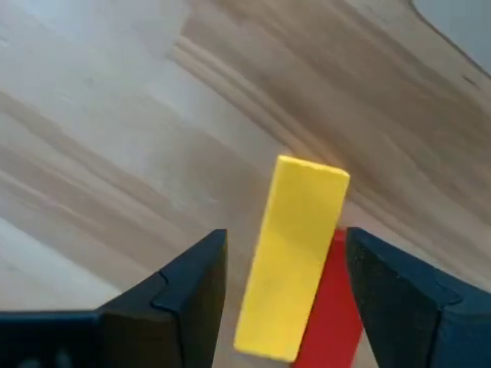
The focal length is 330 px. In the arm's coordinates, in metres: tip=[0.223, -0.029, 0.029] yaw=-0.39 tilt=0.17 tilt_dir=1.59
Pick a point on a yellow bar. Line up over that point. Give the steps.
Yellow bar: pixel (296, 240)
Going straight down, the gripper lands at: (289, 213)
Error right in the image ≈ 0.004 m
Error up in the image ≈ -0.012 m
Image right, in the arm's axes = (cos(yaw), sin(yaw)) = (cos(-0.39), sin(-0.39)) = (0.925, -0.380)
Image up, in the arm's axes = (-sin(yaw), cos(yaw)) = (0.380, 0.925)
Move = error right · image right + error up · image up = 0.004 · (0.925, -0.380) + (-0.012) · (0.380, 0.925) = (-0.001, -0.013) m
Target = tip + move = (0.223, -0.029) + (-0.001, -0.013) = (0.222, -0.042) m
Distance to move = √((-0.001)² + (-0.013)²) = 0.013 m
Lined up to begin with (within 0.02 m)? 0.013 < 0.02, so yes
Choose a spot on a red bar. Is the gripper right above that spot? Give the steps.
Red bar: pixel (335, 307)
Going straight down, the gripper lands at: (289, 213)
Error right in the image ≈ 0.021 m
Error up in the image ≈ -0.044 m
Image right, in the arm's axes = (cos(yaw), sin(yaw)) = (cos(-0.39), sin(-0.39)) = (0.925, -0.380)
Image up, in the arm's axes = (-sin(yaw), cos(yaw)) = (0.380, 0.925)
Move = error right · image right + error up · image up = 0.021 · (0.925, -0.380) + (-0.044) · (0.380, 0.925) = (0.003, -0.049) m
Target = tip + move = (0.223, -0.029) + (0.003, -0.049) = (0.226, -0.078) m
Distance to move = √(0.003² + (-0.049)²) = 0.049 m
Lined up (within 0.02 m)? 0.049 ≥ 0.02, so no
